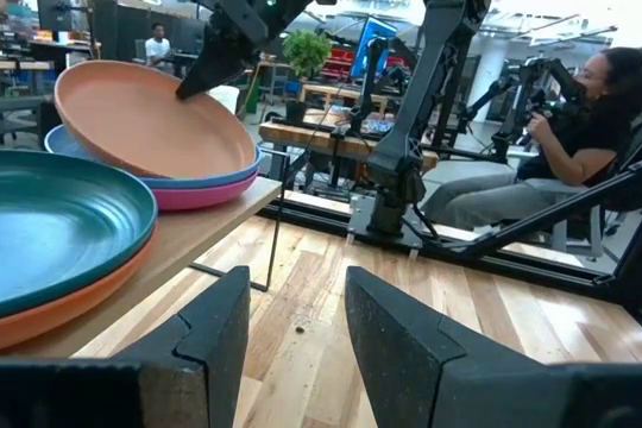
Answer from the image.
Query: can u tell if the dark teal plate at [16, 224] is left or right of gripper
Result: left
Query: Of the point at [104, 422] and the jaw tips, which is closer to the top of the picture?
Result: the jaw tips
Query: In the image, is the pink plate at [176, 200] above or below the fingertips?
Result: above
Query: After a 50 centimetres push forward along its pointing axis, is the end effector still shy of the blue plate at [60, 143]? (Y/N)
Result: N
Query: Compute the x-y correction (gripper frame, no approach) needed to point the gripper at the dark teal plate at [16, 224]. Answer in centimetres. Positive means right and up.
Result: -17, -3
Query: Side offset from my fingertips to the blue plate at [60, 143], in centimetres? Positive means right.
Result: -20
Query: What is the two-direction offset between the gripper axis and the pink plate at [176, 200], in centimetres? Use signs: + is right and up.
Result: -8, -4
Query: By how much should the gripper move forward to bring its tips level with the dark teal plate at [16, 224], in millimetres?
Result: 126
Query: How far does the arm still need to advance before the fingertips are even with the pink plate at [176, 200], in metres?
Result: 0.20
